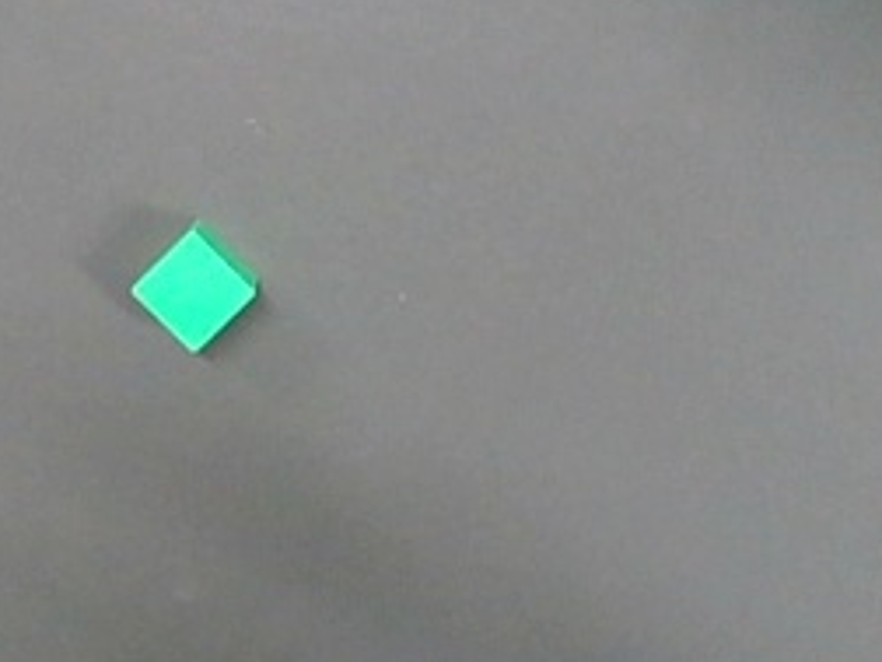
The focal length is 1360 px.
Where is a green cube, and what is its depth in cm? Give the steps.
Location: (197, 288)
Edge pixels: (162, 323), (232, 254)
Span in pixels = √((232 - 162)² + (323 - 254)²) = 98 px
True span ≈ 4.1 cm
Depth = focal length × true span / span in pixels = 1360 × 4.1 / 98 = 56.9 cm
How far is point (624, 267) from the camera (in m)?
0.561
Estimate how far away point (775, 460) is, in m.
0.576
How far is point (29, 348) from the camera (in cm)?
57.5
